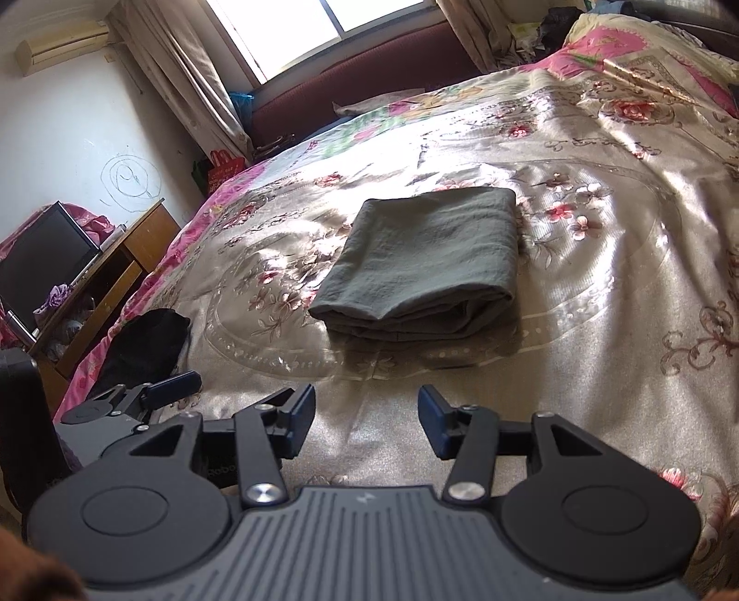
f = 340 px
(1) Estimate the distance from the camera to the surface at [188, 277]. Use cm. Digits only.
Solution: 68.5
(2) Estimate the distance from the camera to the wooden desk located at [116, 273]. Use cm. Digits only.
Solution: 131.8
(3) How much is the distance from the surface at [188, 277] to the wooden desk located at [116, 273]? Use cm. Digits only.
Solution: 101.7
